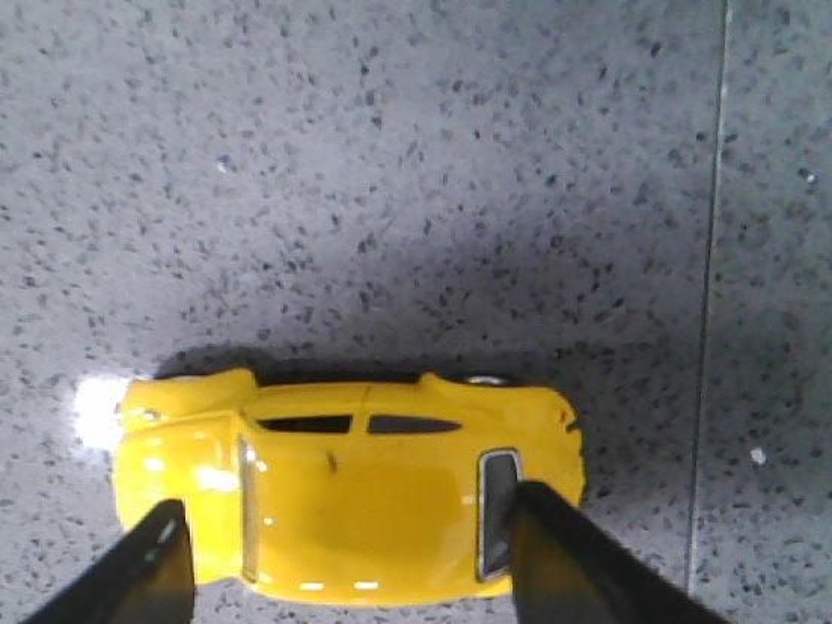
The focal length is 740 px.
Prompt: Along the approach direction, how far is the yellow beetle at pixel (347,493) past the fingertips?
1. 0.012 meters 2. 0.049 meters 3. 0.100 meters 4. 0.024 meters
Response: 4.

